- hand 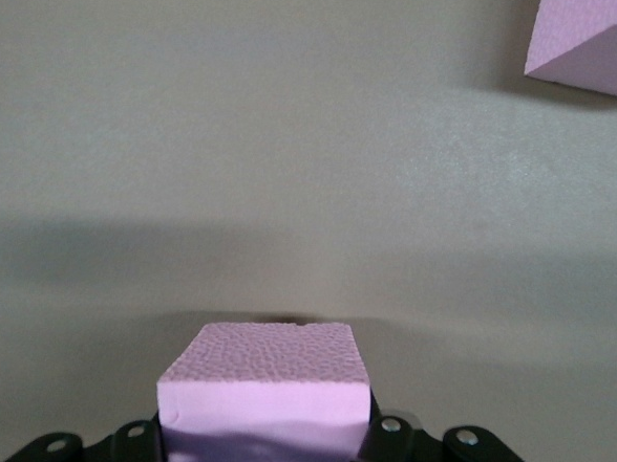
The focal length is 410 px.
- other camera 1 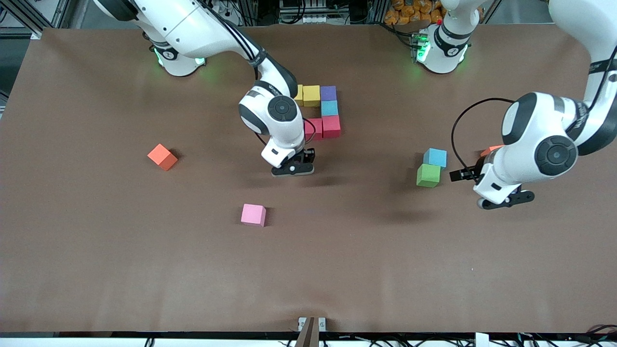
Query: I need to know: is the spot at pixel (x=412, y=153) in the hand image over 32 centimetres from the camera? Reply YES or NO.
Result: NO
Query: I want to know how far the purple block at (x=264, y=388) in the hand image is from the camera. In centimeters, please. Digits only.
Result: 11.2
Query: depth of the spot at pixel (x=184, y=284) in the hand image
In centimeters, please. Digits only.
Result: 20.2
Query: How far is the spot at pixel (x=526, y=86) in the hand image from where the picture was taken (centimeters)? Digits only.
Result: 19.3
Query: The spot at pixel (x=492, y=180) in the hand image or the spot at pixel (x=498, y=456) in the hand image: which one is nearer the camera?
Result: spot at pixel (x=498, y=456) in the hand image
